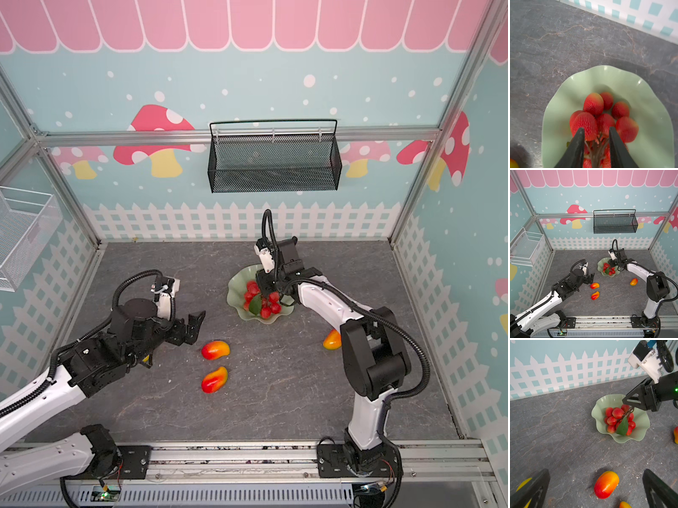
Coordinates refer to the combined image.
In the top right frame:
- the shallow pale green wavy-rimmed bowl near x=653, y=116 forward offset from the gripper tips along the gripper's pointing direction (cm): 6.8
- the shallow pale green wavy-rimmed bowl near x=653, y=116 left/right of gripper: right
